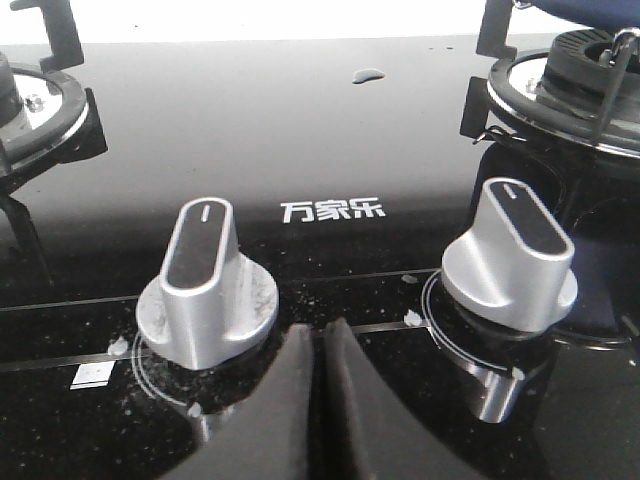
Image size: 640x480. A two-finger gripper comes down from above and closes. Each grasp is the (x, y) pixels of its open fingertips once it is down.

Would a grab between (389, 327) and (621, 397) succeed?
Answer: No

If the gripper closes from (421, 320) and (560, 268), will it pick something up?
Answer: Yes

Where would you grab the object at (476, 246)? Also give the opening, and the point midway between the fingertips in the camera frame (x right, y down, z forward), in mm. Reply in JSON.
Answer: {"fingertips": [[408, 266], [608, 321]], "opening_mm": 65, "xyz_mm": [62, 24, 169]}

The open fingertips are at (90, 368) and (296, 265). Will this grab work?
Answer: Yes

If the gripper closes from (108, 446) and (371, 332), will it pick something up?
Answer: No

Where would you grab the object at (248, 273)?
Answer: [[105, 286], [342, 355]]

